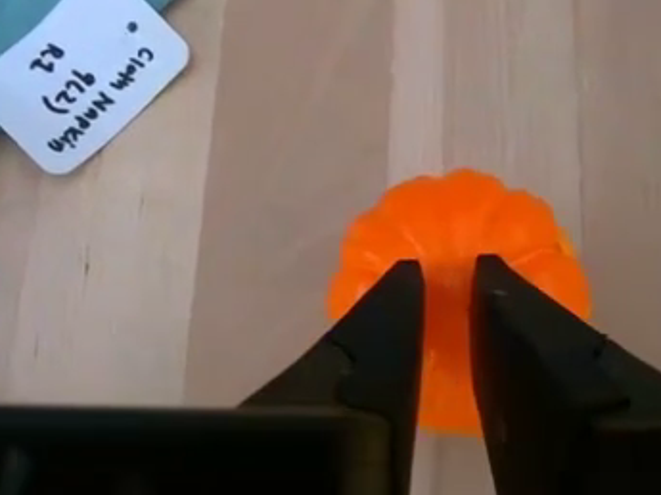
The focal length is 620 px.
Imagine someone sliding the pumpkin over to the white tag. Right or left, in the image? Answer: Left.
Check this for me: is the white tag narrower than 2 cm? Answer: No.
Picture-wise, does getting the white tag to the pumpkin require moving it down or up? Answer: Down.
